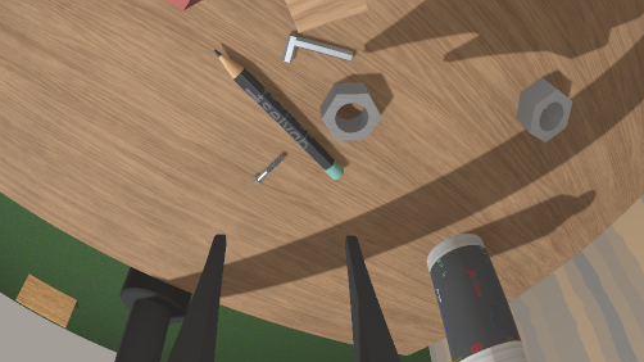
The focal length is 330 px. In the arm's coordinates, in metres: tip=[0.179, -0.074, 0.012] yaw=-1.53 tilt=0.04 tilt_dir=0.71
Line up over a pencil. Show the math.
Pencil: at (281, 116)
Going straight down, the gripper lands at: (291, 116)
Gap right in the image: about -0.006 m
Gap up in the image: about 0.002 m
Image right, in the arm's axes = (cos(yaw), sin(yaw)) = (cos(-1.53), sin(-1.53)) = (0.041, -0.999)
Image up, in the arm's axes = (-sin(yaw), cos(yaw)) = (0.999, 0.041)
Move = gap right * image right + gap up * image up = -0.006 * (0.041, -0.999) + 0.002 * (0.999, 0.041) = (0.002, 0.006) m
Target = tip + move = (0.179, -0.074) + (0.002, 0.006) = (0.181, -0.068) m
Length of the move = sqrt(0.002^2 + 0.006^2) = 0.006 m
Lined up before moving (within 0.02 m)? 0.006 < 0.02, so yes
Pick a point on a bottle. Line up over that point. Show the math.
Bottle: at (477, 320)
Going straight down, the gripper lands at: (291, 116)
Gap right in the image: about 0.155 m
Gap up in the image: about -0.126 m
Image right, in the arm's axes = (cos(yaw), sin(yaw)) = (cos(-1.53), sin(-1.53)) = (0.041, -0.999)
Image up, in the arm's axes = (-sin(yaw), cos(yaw)) = (0.999, 0.041)
Move = gap right * image right + gap up * image up = 0.155 * (0.041, -0.999) + (-0.126) * (0.999, 0.041) = (-0.120, -0.160) m
Target = tip + move = (0.179, -0.074) + (-0.120, -0.160) = (0.059, -0.234) m
Length of the move = sqrt((-0.120)^2 + (-0.160)^2) = 0.200 m
Lined up before moving (within 0.02 m)? 0.200 >= 0.02, so no
